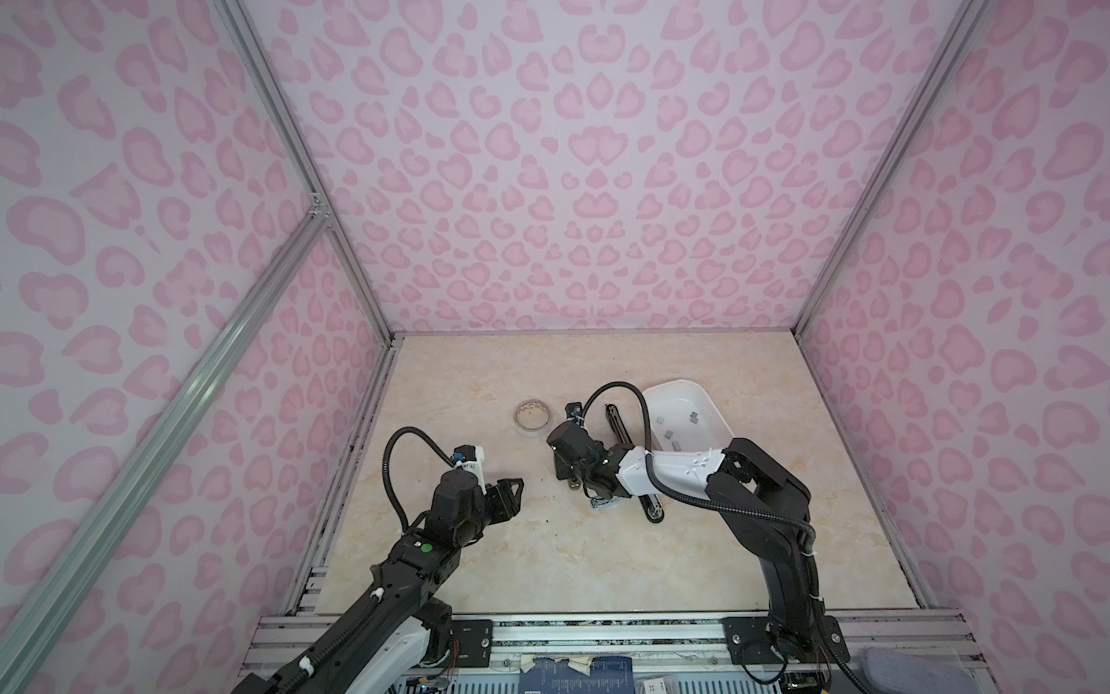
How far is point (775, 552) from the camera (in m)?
0.510
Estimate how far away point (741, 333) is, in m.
1.236
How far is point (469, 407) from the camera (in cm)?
107.8
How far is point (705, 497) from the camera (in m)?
0.521
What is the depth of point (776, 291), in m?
1.167
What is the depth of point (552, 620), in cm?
78.2
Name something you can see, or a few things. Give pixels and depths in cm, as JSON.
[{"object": "clear tape roll", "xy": [531, 414], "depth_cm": 105.6}]
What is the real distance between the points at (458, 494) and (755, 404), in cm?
77.0
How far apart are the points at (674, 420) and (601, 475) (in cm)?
39.7
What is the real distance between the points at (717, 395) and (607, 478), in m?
0.520
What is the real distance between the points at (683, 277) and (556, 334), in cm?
37.5
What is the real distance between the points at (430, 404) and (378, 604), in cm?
61.6
